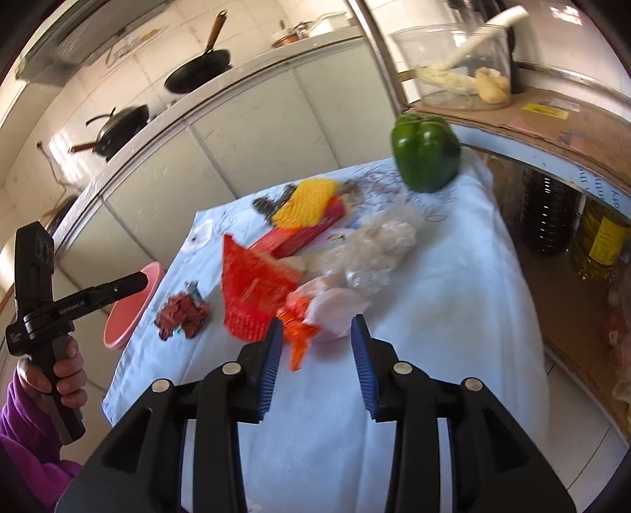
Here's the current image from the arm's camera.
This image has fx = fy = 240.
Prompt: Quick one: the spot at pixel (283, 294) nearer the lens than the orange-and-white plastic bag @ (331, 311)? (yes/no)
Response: No.

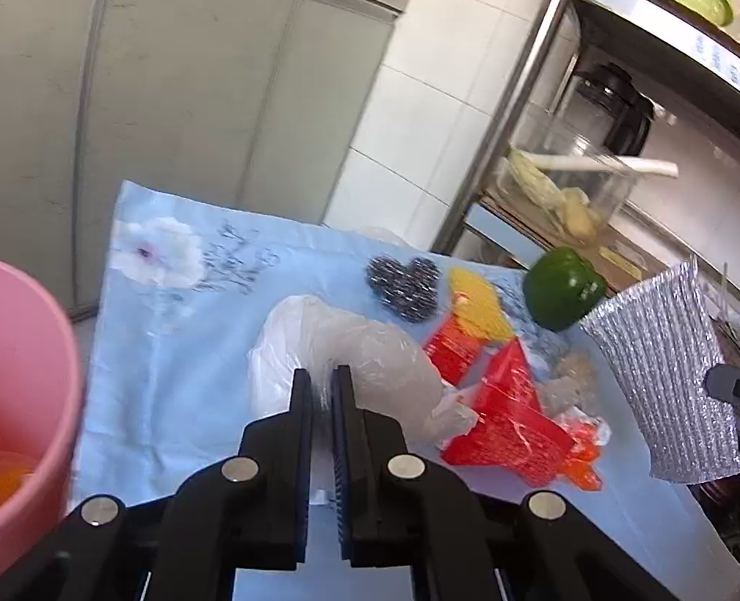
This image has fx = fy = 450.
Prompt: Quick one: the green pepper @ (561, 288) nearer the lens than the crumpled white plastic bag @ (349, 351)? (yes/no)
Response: No.

